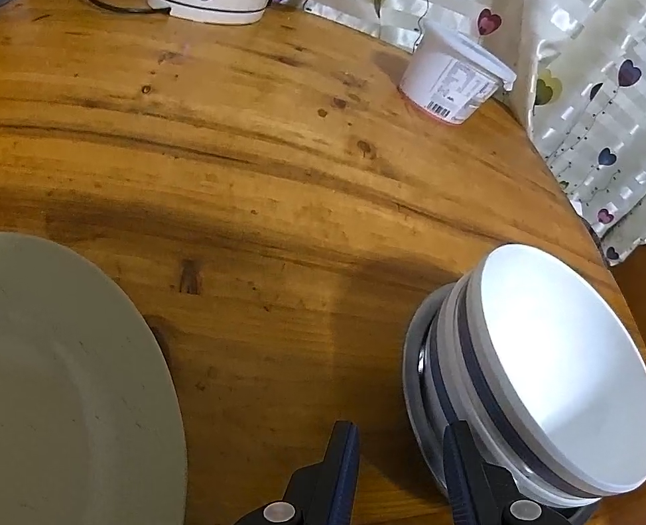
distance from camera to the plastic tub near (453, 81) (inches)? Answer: 15.1 in
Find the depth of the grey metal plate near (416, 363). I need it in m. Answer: 0.141 m
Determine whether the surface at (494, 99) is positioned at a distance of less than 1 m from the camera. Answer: Yes
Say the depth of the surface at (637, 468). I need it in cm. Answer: 10.2 cm
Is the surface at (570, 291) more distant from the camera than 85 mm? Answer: Yes
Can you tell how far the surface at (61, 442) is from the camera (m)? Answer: 0.098 m
